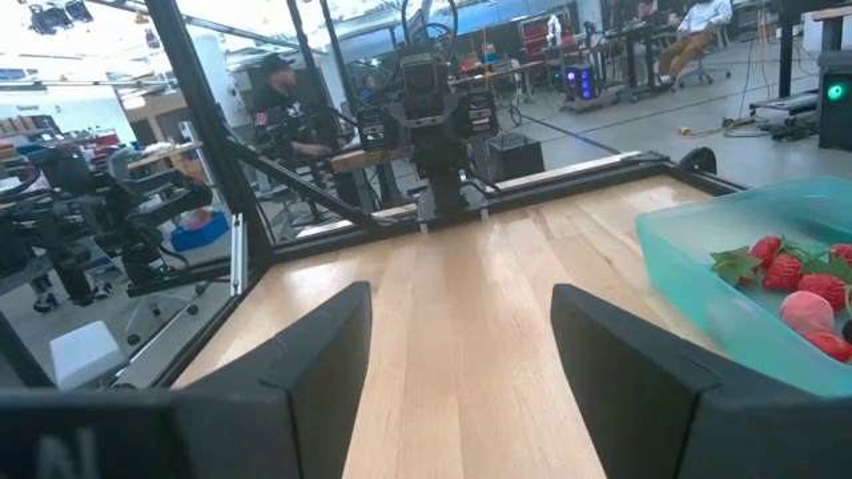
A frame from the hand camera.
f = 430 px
**Question:** So is the red strawberry seen at (782,278) left of the fingers, or right of them?
**Answer:** right

**Question:** Depth reading at the red strawberry seen at (782,278), in cm? A rough figure will do.
**Answer:** 37 centimeters

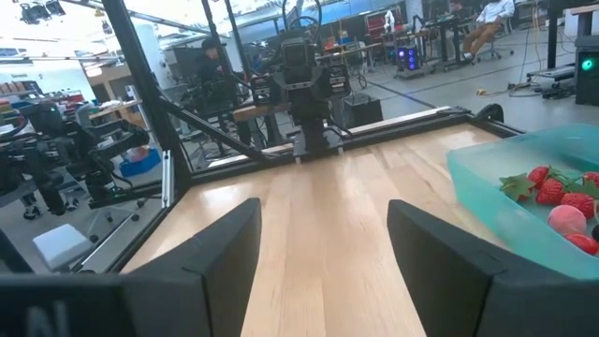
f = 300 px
**Question:** So is the red strawberry seen at (549,195) left of the fingers, or right of them?
**Answer:** right

**Question:** Depth reading at the red strawberry seen at (549,195), in cm? A rough figure will do.
**Answer:** 37 centimeters

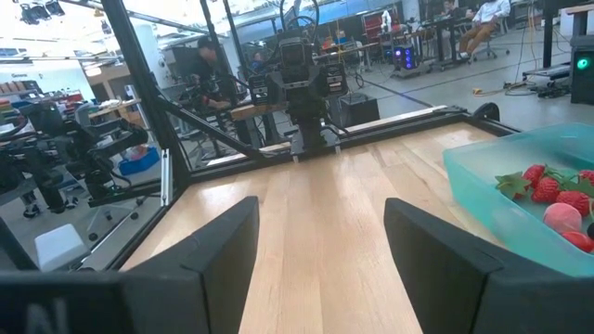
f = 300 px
**Question:** So is the red strawberry seen at (545,194) left of the fingers, or right of them?
**Answer:** right

**Question:** Depth reading at the red strawberry seen at (545,194), in cm? A rough figure will do.
**Answer:** 37 centimeters

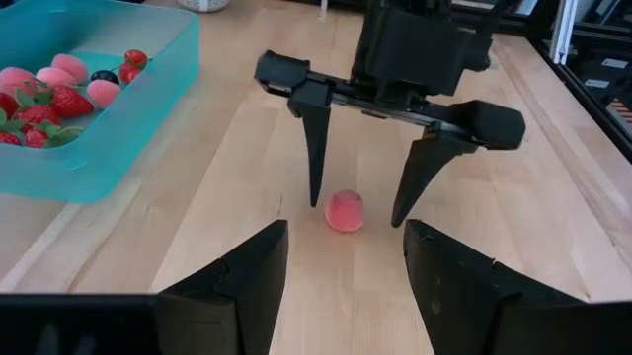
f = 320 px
**Question:** So is the strawberry seen at (71,106) left of the fingers, or right of them?
**Answer:** left

**Question:** Depth reading at the strawberry seen at (71,106), in cm? A rough figure will do.
**Answer:** 31 centimeters

